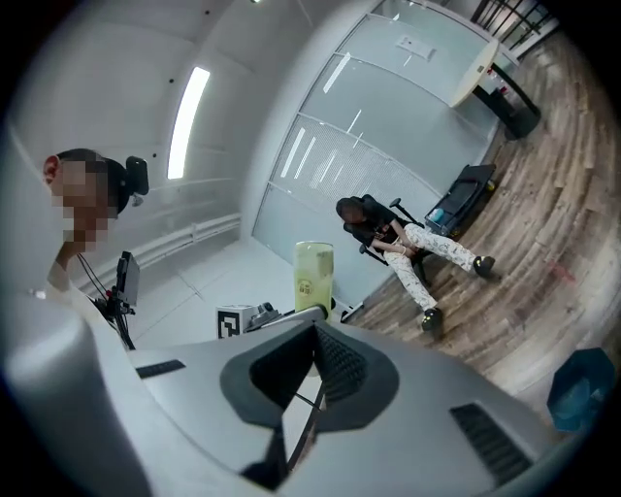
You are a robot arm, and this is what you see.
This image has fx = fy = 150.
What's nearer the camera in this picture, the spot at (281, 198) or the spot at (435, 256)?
spot at (435, 256)
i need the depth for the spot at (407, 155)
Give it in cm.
148
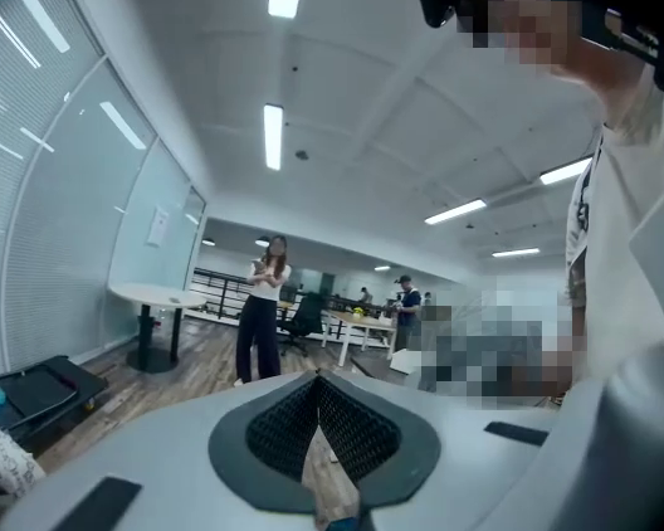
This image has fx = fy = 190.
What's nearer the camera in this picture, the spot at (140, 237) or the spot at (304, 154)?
spot at (140, 237)
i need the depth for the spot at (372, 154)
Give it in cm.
346
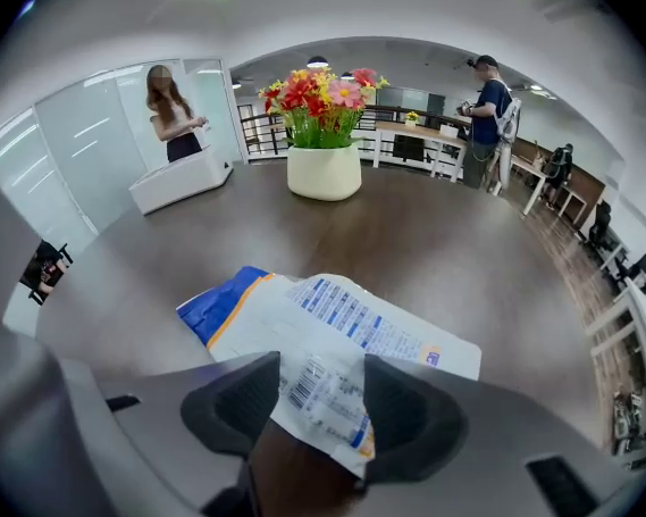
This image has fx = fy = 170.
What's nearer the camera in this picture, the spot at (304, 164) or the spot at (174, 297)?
spot at (174, 297)
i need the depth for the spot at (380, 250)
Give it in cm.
20
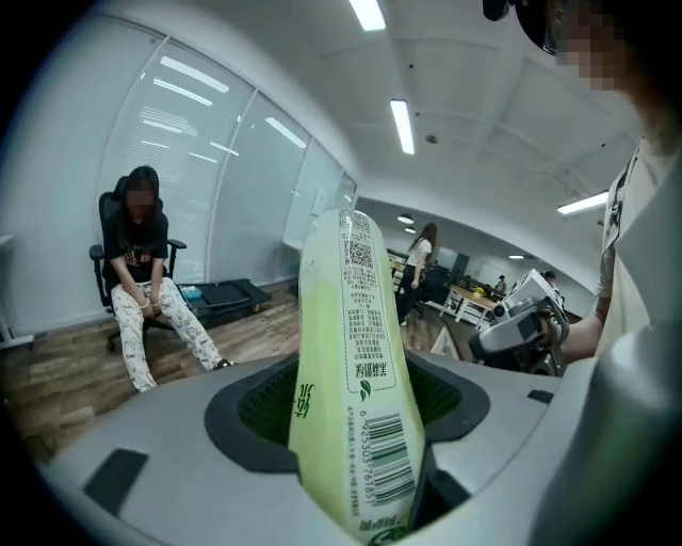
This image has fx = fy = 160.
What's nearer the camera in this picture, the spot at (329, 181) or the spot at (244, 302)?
spot at (244, 302)
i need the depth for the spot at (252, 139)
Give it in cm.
136
